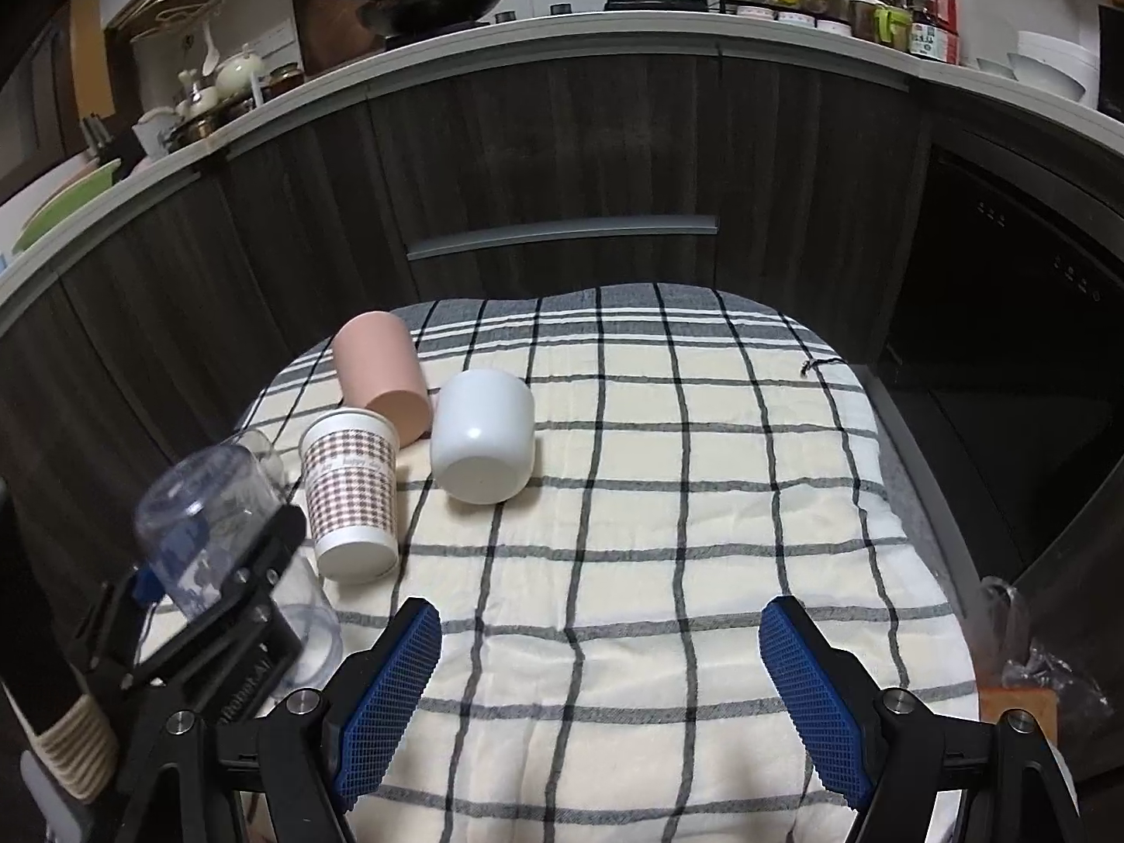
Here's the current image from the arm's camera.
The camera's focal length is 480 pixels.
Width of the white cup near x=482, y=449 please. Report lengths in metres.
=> 0.06 metres.
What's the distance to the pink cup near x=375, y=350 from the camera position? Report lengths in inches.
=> 13 inches.
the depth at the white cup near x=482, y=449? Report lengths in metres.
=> 0.27 metres.
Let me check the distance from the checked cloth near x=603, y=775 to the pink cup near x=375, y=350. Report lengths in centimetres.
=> 33 centimetres.
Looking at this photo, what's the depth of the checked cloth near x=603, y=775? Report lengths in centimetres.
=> 19 centimetres.
